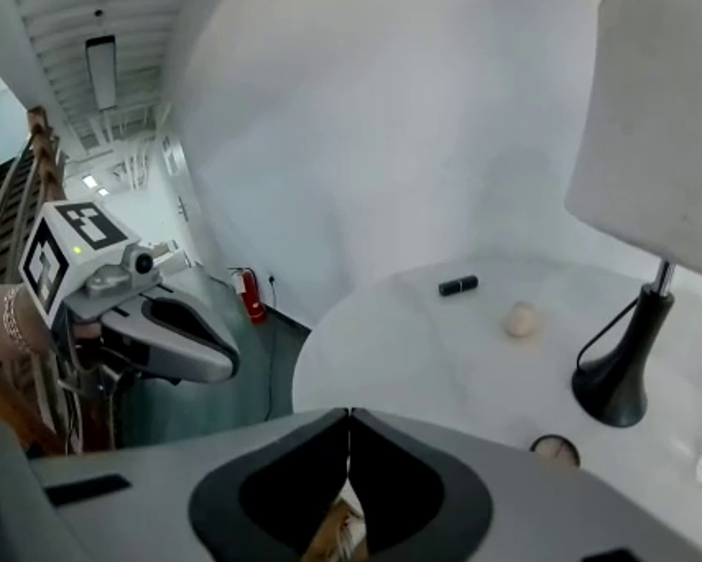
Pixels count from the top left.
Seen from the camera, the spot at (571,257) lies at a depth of 43.7 cm.
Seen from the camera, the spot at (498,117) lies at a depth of 42.8 cm.
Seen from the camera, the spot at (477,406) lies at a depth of 23.6 cm.
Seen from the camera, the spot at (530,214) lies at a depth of 47.1 cm.
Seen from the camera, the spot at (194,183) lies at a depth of 214.2 cm.
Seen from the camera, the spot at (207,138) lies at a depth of 154.8 cm.
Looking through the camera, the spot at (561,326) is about 30.1 cm away.
